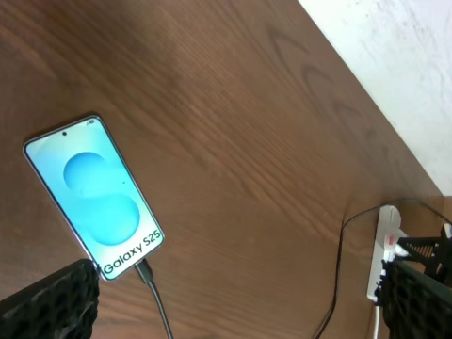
Please report the distance between the lens and the phone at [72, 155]. 10.5 inches
Does the phone lie on the left-hand or right-hand side of the gripper? left
